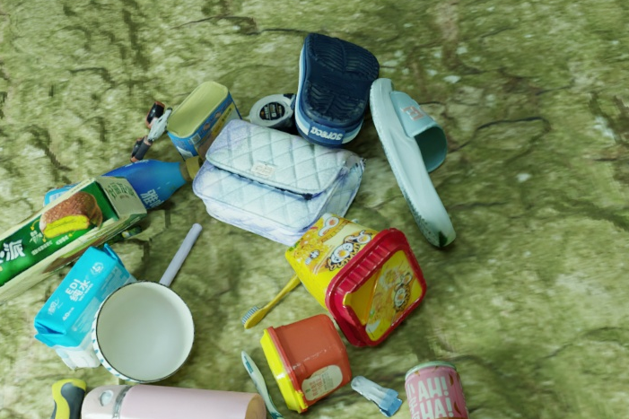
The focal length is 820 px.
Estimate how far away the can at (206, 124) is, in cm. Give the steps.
Edges: (228, 89), (175, 147)
True size ≈ 10.6 cm
Size in the image = √((228 − 175)² + (147 − 89)²) = 79 px
Distance from the camera = focal length × true size / size in the image = 820 × 10.6 / 79 = 110.0 cm
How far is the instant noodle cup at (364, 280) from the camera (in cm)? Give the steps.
Edges: (320, 217), (403, 320)
True size ≈ 14.7 cm
Size in the image = √((403 − 320)² + (320 − 217)²) = 132 px
Distance from the camera = focal length × true size / size in the image = 820 × 14.7 / 132 = 91.3 cm
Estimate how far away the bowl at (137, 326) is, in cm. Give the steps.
Edges: (92, 332), (194, 332)
True size ≈ 11.8 cm
Size in the image = 194 − 92 = 102 px
Distance from the camera = focal length × true size / size in the image = 820 × 11.8 / 102 = 94.9 cm
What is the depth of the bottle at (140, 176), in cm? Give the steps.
Edges: (44, 202), (200, 161)
True size ≈ 21.5 cm
Size in the image = √((200 − 44)² + (202 − 161)²) = 161 px
Distance from the camera = focal length × true size / size in the image = 820 × 21.5 / 161 = 109.5 cm
